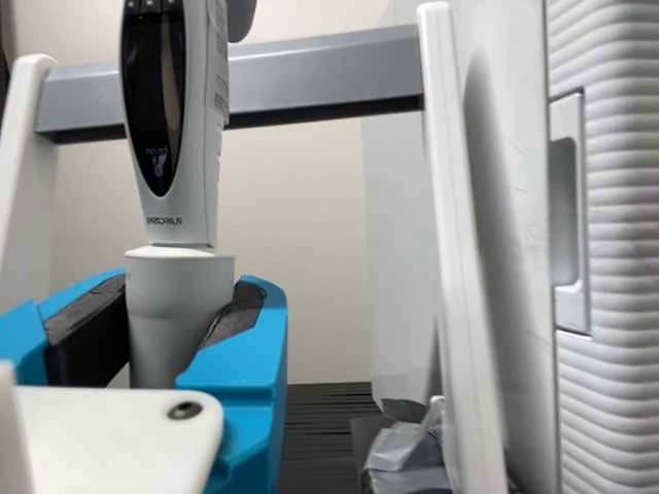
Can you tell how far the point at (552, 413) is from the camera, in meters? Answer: 0.23 m
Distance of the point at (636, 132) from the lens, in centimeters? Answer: 19 cm
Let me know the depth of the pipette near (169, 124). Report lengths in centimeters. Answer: 11 cm
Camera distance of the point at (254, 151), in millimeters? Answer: 958 mm
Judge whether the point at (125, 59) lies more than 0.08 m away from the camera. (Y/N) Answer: Y
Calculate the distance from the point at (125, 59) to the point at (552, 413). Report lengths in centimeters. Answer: 24 cm
